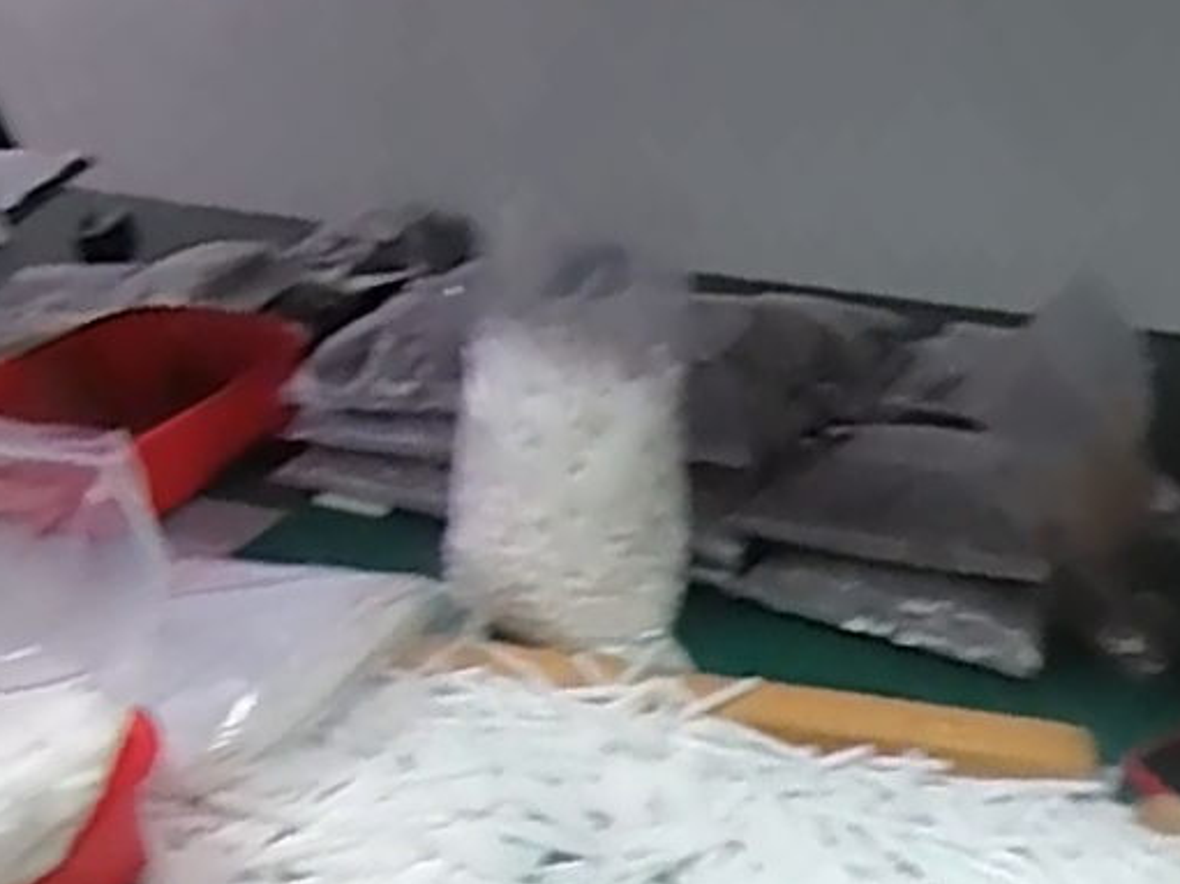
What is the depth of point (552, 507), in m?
0.689
